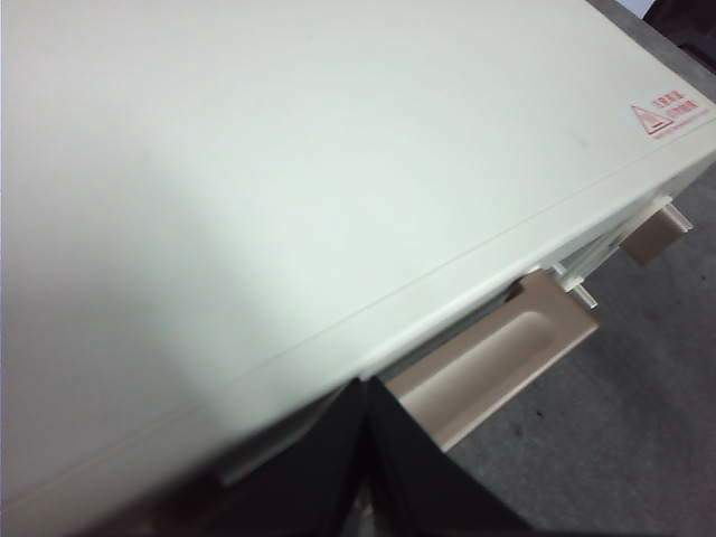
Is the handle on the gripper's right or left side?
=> For alignment with the handle, the direction of travel is right.
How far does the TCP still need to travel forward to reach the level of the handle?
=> The forward distance from the fingertips along the gripper's pointing direction to the handle is 2.5 centimetres.
